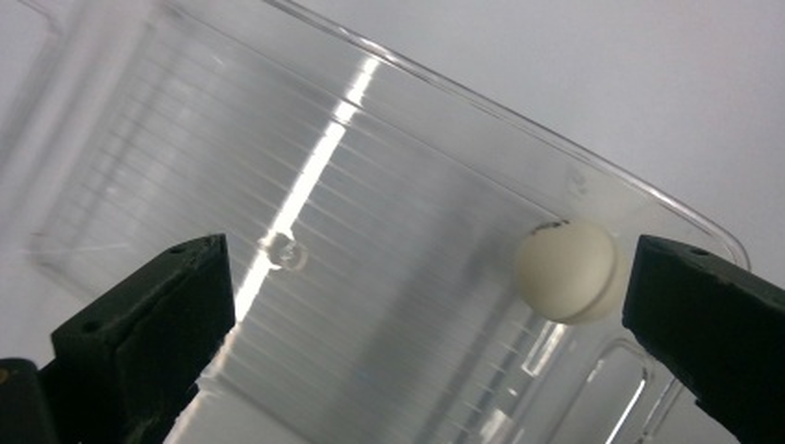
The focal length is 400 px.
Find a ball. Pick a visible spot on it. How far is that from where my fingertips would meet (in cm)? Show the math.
Where the fingertips would meet: at (429, 245), depth ~ 11.2 cm
Ball: at (563, 269), depth ~ 14.0 cm
Ahead = object depth - fingertip depth = 14.0 - 11.2 = 2.8 cm
Right of the fingertips ~ 5.0 cm
Down from the fingertips ~ 1.0 cm
Straight-line distance = sqrt(ahead**2 + right**2 + down**2) = sqrt(2.8**2 + 5.0**2 + 1.0**2) = 5.8 cm
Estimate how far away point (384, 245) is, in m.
0.188
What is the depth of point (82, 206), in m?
0.211
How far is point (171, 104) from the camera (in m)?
0.204
